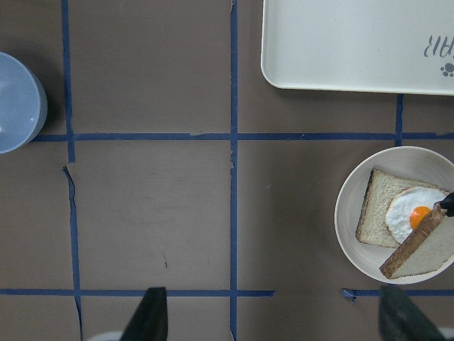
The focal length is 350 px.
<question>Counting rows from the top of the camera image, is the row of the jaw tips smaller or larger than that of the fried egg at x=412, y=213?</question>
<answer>larger</answer>
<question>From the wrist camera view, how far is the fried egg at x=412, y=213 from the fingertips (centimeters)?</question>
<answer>40.2 centimetres</answer>
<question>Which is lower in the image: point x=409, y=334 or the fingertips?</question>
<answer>point x=409, y=334</answer>
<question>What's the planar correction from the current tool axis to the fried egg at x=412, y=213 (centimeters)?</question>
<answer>right: 22.8 centimetres and down: 3.8 centimetres</answer>
